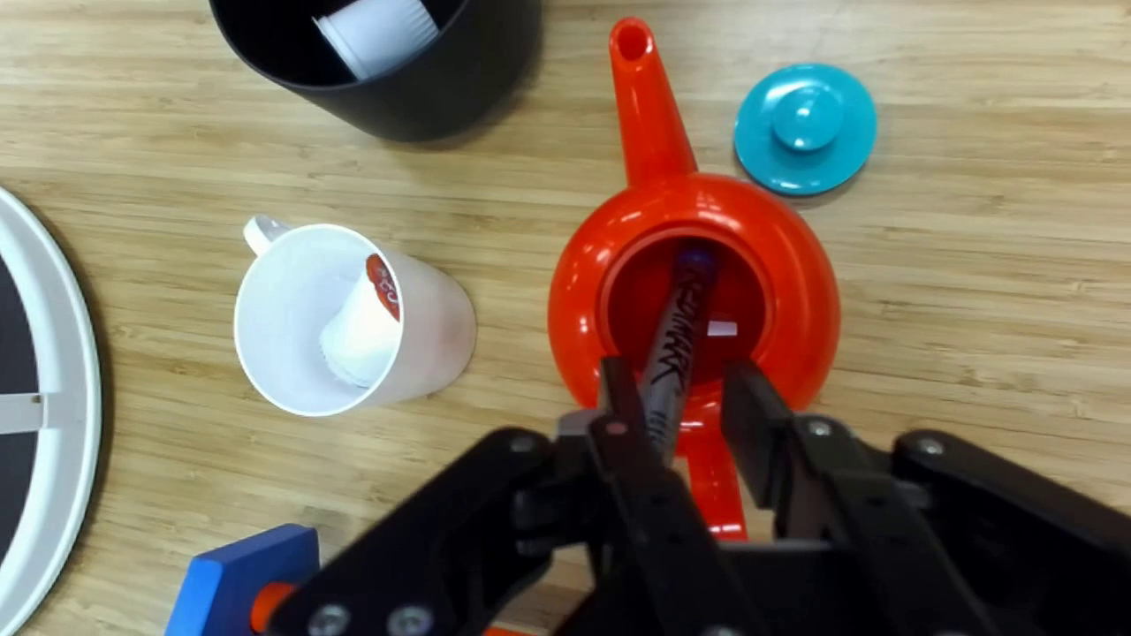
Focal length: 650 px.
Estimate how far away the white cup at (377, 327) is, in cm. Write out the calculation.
Real span ~ 10.1 cm
Opposite edges: (235, 309), (474, 340)
Span in pixels = sqrt((474 - 235)**2 + (340 - 309)**2) = 241 px
Depth = focal length * real span / span in pixels = 650 * 10.1 / 241 = 27.2 cm
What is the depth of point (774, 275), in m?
0.21
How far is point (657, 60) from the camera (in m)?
0.21
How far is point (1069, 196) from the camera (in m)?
0.26
